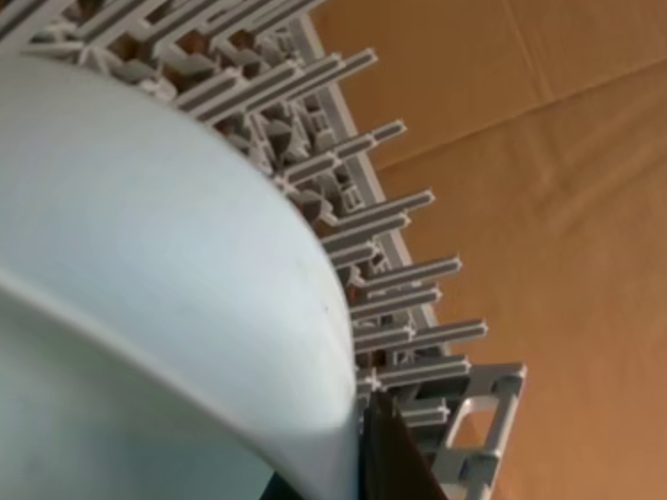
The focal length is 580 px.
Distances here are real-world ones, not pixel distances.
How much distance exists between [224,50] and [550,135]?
26.4cm

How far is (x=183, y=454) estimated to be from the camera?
141 millimetres

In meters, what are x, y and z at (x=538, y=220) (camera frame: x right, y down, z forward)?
(0.176, -0.025, 0.491)

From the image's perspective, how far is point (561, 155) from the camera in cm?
46.3

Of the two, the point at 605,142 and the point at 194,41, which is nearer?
the point at 194,41

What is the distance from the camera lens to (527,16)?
43.7cm

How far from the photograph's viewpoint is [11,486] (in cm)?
14.0

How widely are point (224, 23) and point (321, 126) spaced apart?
0.117m

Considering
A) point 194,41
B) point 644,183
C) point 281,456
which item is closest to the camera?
point 281,456

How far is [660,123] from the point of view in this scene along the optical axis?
1.391 ft

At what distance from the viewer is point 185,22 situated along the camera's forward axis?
1.055ft

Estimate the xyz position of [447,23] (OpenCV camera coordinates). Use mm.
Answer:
(94, -186, 465)

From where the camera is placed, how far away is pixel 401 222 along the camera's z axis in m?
0.378

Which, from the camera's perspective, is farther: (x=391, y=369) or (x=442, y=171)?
(x=442, y=171)

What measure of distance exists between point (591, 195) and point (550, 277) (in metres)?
0.081

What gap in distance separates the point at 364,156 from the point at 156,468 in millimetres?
371

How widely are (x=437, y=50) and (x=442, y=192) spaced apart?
4.86 inches

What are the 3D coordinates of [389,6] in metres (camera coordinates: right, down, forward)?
(0.048, -0.207, 0.480)

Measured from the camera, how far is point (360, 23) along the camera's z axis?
0.496 meters

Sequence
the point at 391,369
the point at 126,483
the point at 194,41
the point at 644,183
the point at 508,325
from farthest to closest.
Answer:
the point at 508,325 → the point at 644,183 → the point at 391,369 → the point at 194,41 → the point at 126,483

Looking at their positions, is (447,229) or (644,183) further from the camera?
(447,229)

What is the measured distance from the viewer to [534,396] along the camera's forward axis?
0.552 m

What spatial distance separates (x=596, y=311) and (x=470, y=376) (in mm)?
130
